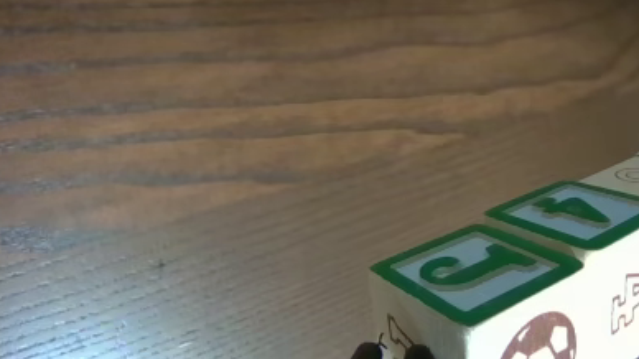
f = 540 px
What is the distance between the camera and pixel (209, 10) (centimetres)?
21.8 cm

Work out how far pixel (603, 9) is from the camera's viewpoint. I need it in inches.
12.8 in

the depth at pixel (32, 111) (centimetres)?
19.6 cm

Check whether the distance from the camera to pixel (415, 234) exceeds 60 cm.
No

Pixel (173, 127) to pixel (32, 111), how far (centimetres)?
4.6 cm

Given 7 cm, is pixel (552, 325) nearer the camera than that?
No

